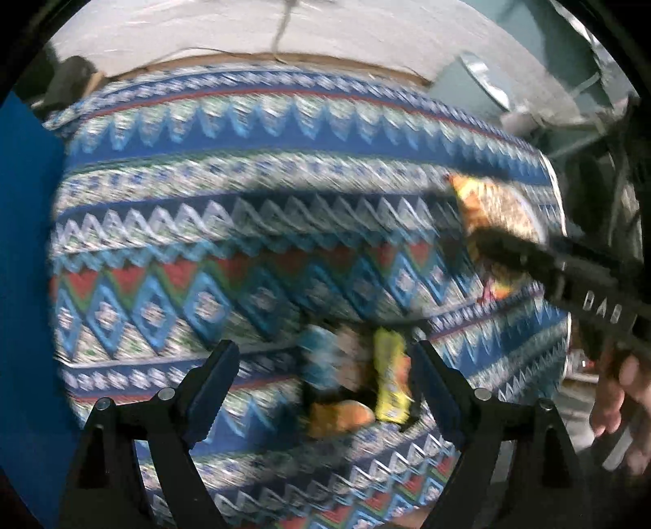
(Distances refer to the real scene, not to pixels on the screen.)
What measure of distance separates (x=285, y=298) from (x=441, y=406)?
0.372 ft

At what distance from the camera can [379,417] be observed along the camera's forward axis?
0.135 meters

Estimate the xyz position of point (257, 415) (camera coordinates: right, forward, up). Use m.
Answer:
(-0.044, 0.143, -0.094)

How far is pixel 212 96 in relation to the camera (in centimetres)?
13.4

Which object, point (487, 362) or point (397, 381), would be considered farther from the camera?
point (487, 362)

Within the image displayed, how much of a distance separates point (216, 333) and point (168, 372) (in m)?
0.043

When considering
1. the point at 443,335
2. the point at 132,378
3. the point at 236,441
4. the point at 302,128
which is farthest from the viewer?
the point at 443,335

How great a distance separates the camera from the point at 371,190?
18.2cm

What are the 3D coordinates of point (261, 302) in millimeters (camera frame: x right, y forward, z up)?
(-40, 154, -18)

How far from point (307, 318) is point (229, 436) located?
0.329 feet

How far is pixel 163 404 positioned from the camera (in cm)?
6.2

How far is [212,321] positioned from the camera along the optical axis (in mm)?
141

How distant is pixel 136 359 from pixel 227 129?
0.538ft

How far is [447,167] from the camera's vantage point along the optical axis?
205 mm

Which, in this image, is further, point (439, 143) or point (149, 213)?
point (439, 143)

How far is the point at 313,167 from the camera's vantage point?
0.167 metres

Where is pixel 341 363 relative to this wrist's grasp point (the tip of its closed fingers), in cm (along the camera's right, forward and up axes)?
(1.0, 1.0, -1.7)

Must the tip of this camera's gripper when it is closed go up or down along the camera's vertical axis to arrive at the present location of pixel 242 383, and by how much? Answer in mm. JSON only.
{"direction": "down", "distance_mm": 35}

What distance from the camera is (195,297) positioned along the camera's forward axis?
0.138m

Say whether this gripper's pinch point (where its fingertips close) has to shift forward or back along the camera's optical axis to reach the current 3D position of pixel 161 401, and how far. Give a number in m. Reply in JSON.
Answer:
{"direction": "back", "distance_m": 0.067}

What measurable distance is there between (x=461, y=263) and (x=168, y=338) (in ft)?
0.799

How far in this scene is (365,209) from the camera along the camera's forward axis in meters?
0.181

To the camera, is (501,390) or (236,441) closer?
(236,441)

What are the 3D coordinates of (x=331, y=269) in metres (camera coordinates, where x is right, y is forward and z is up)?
(0.005, 0.171, 0.003)

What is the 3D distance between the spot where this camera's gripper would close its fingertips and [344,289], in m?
0.051

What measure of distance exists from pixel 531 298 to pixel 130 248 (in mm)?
407

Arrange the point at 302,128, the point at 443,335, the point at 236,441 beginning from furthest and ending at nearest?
the point at 443,335 > the point at 302,128 > the point at 236,441
